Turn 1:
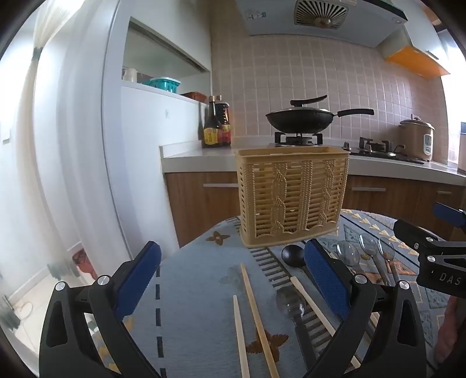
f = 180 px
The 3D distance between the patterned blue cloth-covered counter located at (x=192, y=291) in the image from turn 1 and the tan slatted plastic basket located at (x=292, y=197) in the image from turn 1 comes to 7.3 in.
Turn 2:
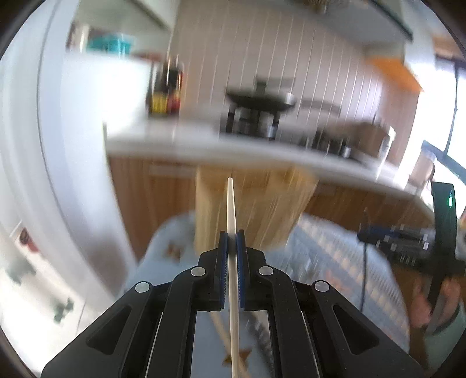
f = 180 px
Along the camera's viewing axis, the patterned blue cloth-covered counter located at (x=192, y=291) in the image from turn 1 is 7.7 in out.
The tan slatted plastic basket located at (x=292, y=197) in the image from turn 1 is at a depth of 9.7 in.
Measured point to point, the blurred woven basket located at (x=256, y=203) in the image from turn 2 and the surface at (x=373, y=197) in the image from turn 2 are 27.6 in apart.
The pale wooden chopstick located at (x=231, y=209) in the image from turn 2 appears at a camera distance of 5.3 in.
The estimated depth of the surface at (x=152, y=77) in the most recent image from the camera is 24.8 in.
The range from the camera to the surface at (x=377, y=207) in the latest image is 25.3 in.
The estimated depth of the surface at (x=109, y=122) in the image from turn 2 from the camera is 15.8 in.
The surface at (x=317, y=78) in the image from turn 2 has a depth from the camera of 32.5 in.
